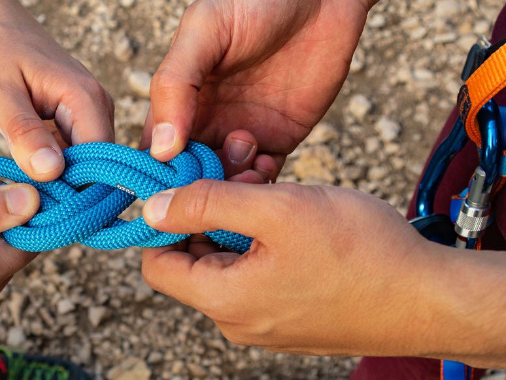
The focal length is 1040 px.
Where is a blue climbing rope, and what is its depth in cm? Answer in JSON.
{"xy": [91, 195], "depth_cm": 71.1}
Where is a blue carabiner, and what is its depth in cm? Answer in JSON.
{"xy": [490, 142], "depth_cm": 71.2}
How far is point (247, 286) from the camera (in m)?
0.634
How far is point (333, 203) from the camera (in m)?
0.620
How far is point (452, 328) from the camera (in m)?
0.605
